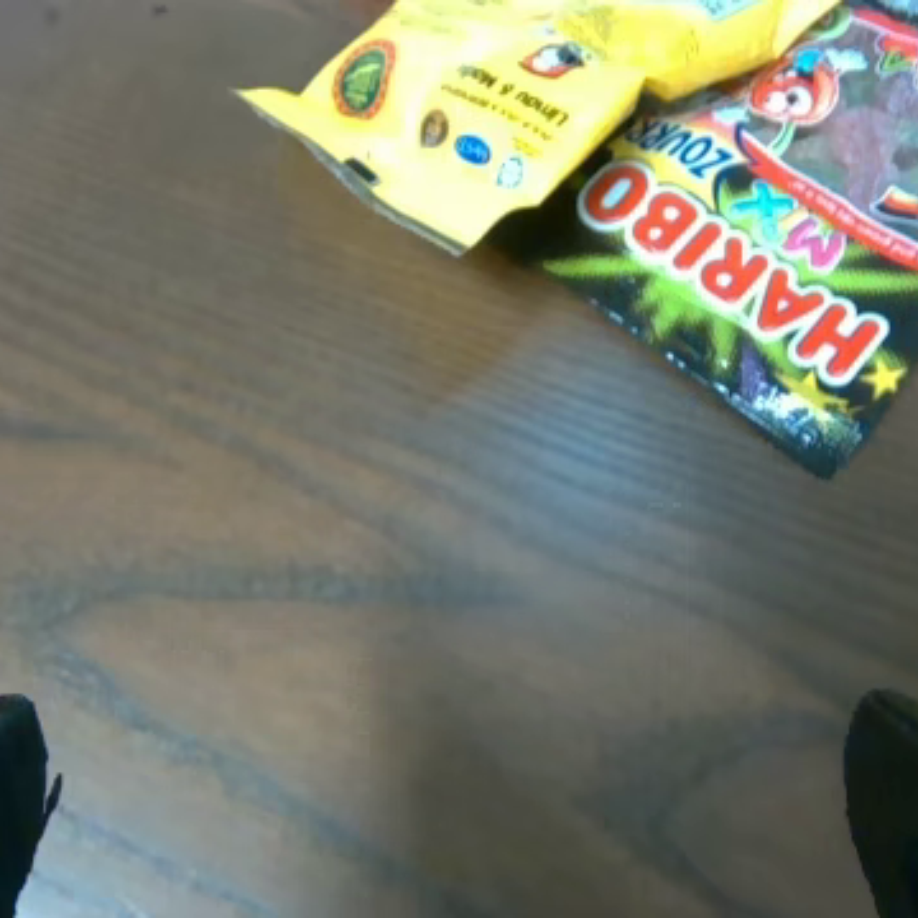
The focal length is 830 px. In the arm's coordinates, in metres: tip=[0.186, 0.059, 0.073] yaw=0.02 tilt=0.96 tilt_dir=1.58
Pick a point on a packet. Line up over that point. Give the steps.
Packet: at (801, 205)
Spot straight below the gripper: (427, 840)
Error right in the image ≈ 0.104 m
Error up in the image ≈ 0.164 m
Image right, in the arm's axes = (cos(yaw), sin(yaw)) = (cos(0.02), sin(0.02)) = (1.000, 0.020)
Image up, in the arm's axes = (-sin(yaw), cos(yaw)) = (-0.020, 1.000)
Move = error right × image right + error up × image up = 0.104 × (1.000, 0.020) + 0.164 × (-0.020, 1.000) = (0.101, 0.166) m
Goal = tip + move = (0.186, 0.059) + (0.101, 0.166) = (0.287, 0.225) m
Length of the move = √(0.101² + 0.166²) = 0.194 m
Lined up before moving (within 0.02 m)? 0.194 ≥ 0.02, so no
